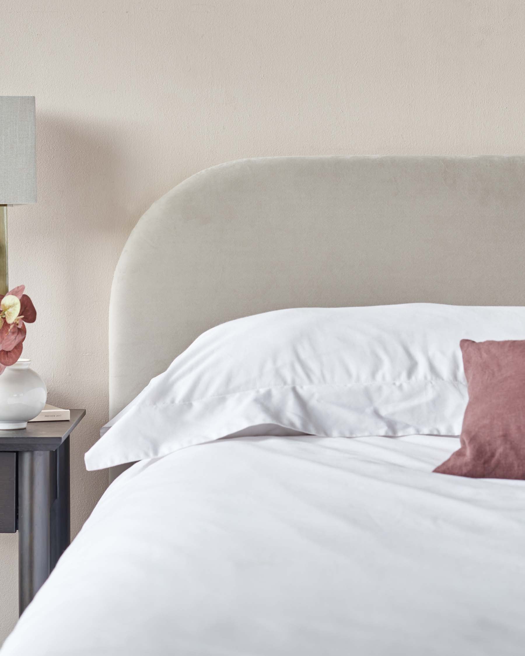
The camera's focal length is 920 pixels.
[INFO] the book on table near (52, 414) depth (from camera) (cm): 213
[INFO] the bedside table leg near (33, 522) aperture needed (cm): 6
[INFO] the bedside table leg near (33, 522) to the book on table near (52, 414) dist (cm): 28
